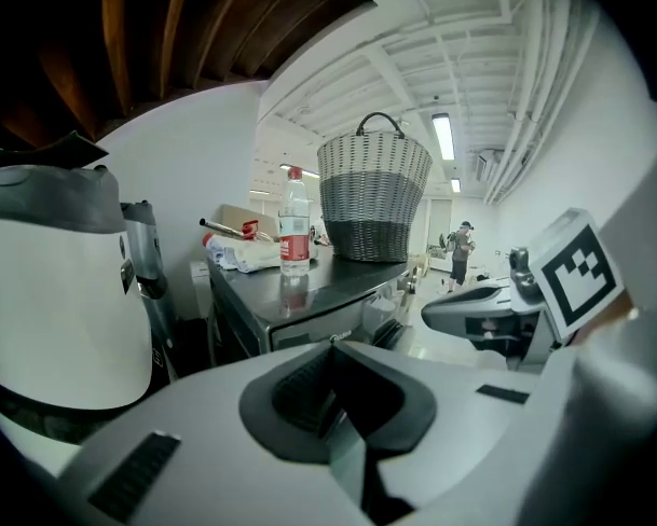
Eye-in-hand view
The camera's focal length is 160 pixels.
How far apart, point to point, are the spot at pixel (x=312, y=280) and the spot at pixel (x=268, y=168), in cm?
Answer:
roughly 468.5 centimetres
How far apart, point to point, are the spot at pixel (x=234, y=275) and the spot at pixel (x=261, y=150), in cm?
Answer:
roughly 386.6 centimetres
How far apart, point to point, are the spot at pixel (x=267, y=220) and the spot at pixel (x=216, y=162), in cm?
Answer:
roughly 73.3 centimetres
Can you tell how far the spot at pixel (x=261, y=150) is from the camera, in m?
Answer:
roughly 2.983 metres
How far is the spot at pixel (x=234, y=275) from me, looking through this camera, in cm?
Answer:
roughly 31.8 centimetres
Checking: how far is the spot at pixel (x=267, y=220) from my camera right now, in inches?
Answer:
roughly 62.6 inches
